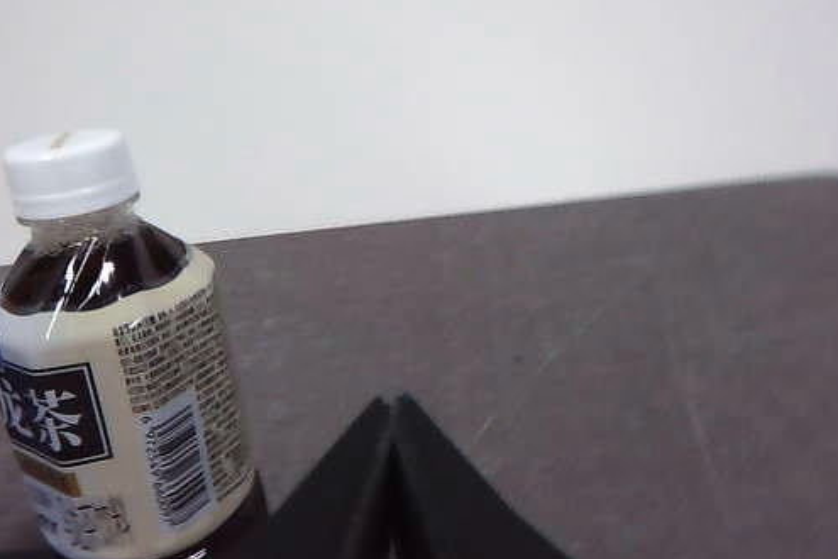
Which direction and how far sideways to align the fingertips with the bottle @ (102, 332) in millimetres? 81 mm to the left
Give the along-axis distance from the fingertip plane to the bottle @ (102, 332). Answer in millimetres. About 85 mm
